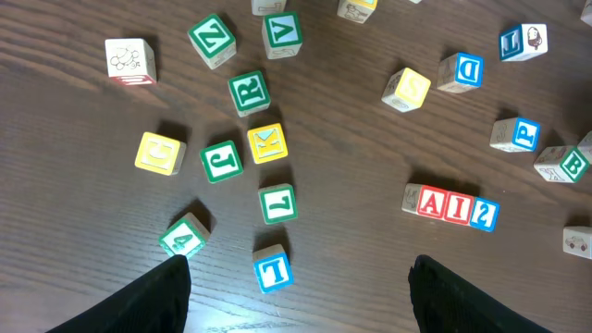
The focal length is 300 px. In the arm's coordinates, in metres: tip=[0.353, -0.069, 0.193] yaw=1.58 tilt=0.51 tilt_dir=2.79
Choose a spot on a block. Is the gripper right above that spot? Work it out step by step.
Block: pixel (128, 51)
Where the gripper would land: (255, 205)
Error right in the image ≈ -0.108 m
Error up in the image ≈ 0.129 m
Image right, in the arm's axes = (cos(yaw), sin(yaw)) = (cos(1.58), sin(1.58)) = (-0.009, 1.000)
Image up, in the arm's axes = (-sin(yaw), cos(yaw)) = (-1.000, -0.009)
Move = error right * image right + error up * image up = -0.108 * (-0.009, 1.000) + 0.129 * (-1.000, -0.009) = (-0.128, -0.109) m
New position = tip + move = (0.353, -0.069) + (-0.128, -0.109) = (0.225, -0.178) m
Length of the move = sqrt((-0.128)^2 + (-0.109)^2) = 0.168 m
Lined up (within 0.02 m)? 0.168 >= 0.02, so no
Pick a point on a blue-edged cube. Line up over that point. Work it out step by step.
Blue-edged cube: pixel (516, 130)
Where the gripper would land: (255, 205)
Error right in the image ≈ 0.265 m
Error up in the image ≈ 0.079 m
Image right, in the arm's axes = (cos(yaw), sin(yaw)) = (cos(1.58), sin(1.58)) = (-0.009, 1.000)
Image up, in the arm's axes = (-sin(yaw), cos(yaw)) = (-1.000, -0.009)
Move = error right * image right + error up * image up = 0.265 * (-0.009, 1.000) + 0.079 * (-1.000, -0.009) = (-0.081, 0.264) m
New position = tip + move = (0.353, -0.069) + (-0.081, 0.264) = (0.272, 0.195) m
Length of the move = sqrt((-0.081)^2 + 0.264^2) = 0.276 m
Lined up already (within 0.02 m)? 0.276 >= 0.02, so no
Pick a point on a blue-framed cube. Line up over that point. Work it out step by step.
Blue-framed cube: pixel (486, 208)
Where the gripper would land: (255, 205)
Error right in the image ≈ 0.230 m
Error up in the image ≈ -0.002 m
Image right, in the arm's axes = (cos(yaw), sin(yaw)) = (cos(1.58), sin(1.58)) = (-0.009, 1.000)
Image up, in the arm's axes = (-sin(yaw), cos(yaw)) = (-1.000, -0.009)
Move = error right * image right + error up * image up = 0.230 * (-0.009, 1.000) + (-0.002) * (-1.000, -0.009) = (0.000, 0.230) m
New position = tip + move = (0.353, -0.069) + (0.000, 0.230) = (0.353, 0.161) m
Length of the move = sqrt(0.000^2 + 0.230^2) = 0.230 m
Lined up already (within 0.02 m)? 0.230 >= 0.02, so no
